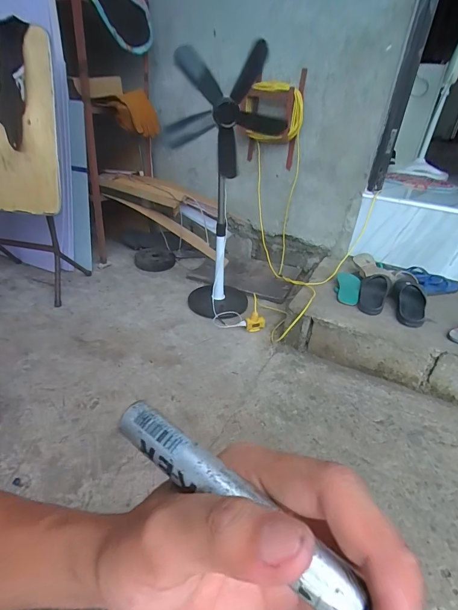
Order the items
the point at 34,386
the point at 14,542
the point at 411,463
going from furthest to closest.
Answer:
1. the point at 34,386
2. the point at 411,463
3. the point at 14,542

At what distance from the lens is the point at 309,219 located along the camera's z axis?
1653 mm

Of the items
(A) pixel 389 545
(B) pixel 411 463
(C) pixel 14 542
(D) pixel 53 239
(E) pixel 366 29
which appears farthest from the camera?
(D) pixel 53 239

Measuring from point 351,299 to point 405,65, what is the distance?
34.26 inches

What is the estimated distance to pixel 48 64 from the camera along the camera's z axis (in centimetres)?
104.0

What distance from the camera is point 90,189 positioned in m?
1.510

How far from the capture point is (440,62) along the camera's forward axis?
6.789ft

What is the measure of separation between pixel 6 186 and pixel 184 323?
0.805m

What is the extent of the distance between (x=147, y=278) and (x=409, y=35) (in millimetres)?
1392

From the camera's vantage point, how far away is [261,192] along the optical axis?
1.724m

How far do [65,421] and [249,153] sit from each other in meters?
1.369

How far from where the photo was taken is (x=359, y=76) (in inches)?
51.32

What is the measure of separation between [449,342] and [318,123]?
3.367ft

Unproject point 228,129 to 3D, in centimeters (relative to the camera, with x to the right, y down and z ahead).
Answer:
(-0.3, -57.3, 110.9)

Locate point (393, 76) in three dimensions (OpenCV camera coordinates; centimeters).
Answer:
(60.3, -83.9, 124.5)

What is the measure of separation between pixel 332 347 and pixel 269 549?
1.189 meters

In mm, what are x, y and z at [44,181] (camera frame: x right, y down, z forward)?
(-625, -419, 1152)

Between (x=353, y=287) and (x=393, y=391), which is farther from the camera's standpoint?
(x=353, y=287)

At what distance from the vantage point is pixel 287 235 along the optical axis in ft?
5.704

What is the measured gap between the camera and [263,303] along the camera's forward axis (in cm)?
154.7

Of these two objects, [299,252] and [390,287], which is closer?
[390,287]

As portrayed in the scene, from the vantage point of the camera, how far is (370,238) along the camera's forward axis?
157.8cm

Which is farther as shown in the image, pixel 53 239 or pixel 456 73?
pixel 456 73
